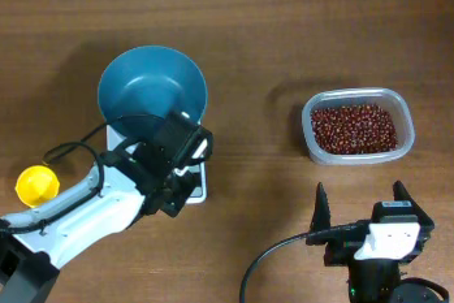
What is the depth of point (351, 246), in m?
0.700
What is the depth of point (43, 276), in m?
0.458
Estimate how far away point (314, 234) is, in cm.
71.3
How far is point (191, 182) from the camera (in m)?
0.818
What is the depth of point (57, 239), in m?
0.503
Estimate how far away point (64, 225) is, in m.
0.523
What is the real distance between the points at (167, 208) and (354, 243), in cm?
25.1
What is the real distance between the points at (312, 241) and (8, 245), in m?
0.404
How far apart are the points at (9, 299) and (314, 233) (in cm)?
40.1
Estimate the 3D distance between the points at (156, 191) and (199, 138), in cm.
10.7
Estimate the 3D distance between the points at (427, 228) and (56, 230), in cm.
45.9
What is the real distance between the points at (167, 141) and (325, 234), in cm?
22.1
